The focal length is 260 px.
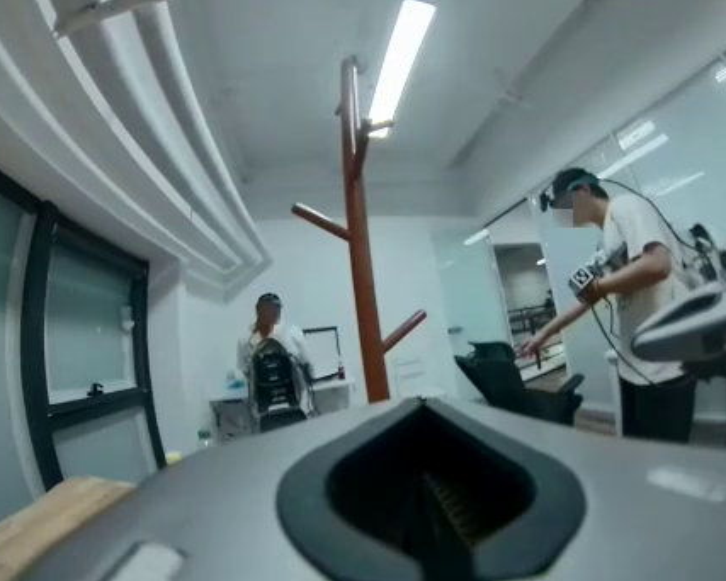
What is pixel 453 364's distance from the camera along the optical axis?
2884mm

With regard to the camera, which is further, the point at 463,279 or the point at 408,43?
the point at 463,279

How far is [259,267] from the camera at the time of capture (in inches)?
112.58

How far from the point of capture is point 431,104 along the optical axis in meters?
2.33

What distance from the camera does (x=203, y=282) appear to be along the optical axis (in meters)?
2.20

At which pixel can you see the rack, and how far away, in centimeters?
(357,276), 38.0 centimeters

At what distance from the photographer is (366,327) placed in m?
0.37

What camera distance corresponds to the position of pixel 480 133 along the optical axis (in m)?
2.93

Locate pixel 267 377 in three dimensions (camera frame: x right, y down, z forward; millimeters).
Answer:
(-598, 539, 1565)

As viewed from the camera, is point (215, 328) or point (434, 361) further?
point (434, 361)

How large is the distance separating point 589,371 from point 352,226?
8.616 ft

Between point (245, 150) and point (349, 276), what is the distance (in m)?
1.92

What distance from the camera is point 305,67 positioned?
70.33 inches

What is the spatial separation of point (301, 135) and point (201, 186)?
1722 millimetres

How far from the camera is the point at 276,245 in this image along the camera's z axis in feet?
9.65

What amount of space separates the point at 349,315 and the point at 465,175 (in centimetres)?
269.6

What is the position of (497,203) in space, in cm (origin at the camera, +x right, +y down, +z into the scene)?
(170.8, -114.4, 289.9)

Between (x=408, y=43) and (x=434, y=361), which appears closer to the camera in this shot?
(x=408, y=43)
